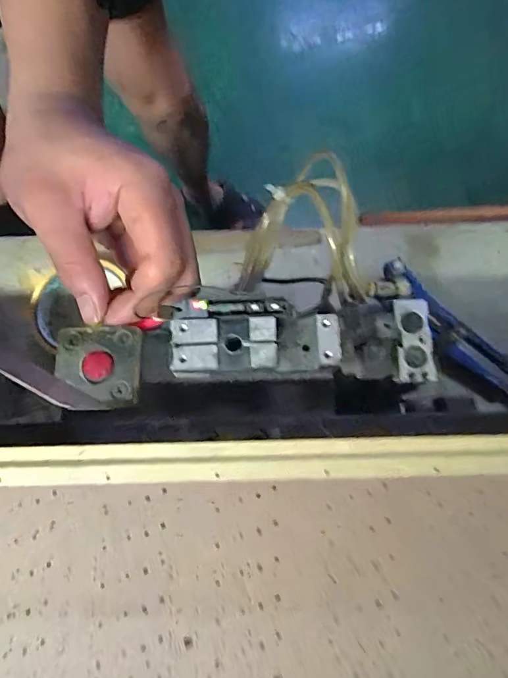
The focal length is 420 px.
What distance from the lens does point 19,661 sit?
155mm

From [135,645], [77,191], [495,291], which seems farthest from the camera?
[495,291]

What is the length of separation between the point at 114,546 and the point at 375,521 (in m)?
0.101

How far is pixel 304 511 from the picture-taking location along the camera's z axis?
0.541ft

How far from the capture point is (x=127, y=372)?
0.696 feet

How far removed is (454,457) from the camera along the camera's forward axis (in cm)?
16.9

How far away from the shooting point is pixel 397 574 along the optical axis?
162mm

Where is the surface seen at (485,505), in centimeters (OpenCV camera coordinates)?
(9.1, 6.5, 16.6)

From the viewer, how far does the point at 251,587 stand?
15.9 centimetres

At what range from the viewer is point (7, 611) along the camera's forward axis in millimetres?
158

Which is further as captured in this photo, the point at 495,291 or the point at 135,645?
the point at 495,291

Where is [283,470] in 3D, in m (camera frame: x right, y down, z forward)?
(0.012, 0.052, 0.169)

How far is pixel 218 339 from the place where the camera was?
20.2 centimetres

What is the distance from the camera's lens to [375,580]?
16.0 cm

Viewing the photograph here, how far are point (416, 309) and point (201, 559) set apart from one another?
0.153 metres

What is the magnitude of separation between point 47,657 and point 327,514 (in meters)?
0.115

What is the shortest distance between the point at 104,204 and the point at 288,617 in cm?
20.0

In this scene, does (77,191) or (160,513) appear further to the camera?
(77,191)

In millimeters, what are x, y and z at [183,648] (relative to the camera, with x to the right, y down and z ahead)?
(-26, 113, 155)

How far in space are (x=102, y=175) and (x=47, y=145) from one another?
1.29 inches

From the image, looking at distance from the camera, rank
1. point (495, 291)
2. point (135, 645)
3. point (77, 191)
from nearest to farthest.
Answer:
point (135, 645)
point (77, 191)
point (495, 291)
